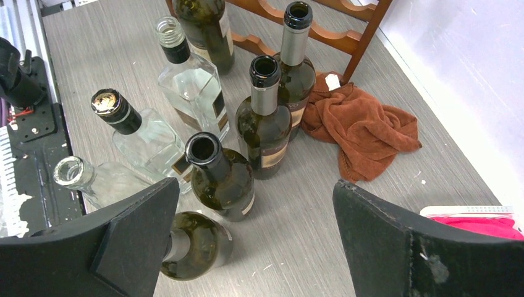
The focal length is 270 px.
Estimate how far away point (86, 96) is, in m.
0.565
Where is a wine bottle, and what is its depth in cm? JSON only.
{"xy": [297, 77], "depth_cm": 34.2}
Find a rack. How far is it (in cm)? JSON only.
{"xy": [350, 41], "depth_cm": 43.3}
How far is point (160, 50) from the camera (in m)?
0.604
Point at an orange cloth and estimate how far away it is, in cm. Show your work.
Pixel: (372, 128)
Opposite edges: (339, 168), (376, 98)
Apparent size = √((376 - 339)² + (168 - 98)²) = 79 px
Real size ≈ 14.5 cm
Distance = focal length × real size / apparent size = 270 × 14.5 / 79 = 49.6 cm
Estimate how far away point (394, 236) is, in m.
0.082
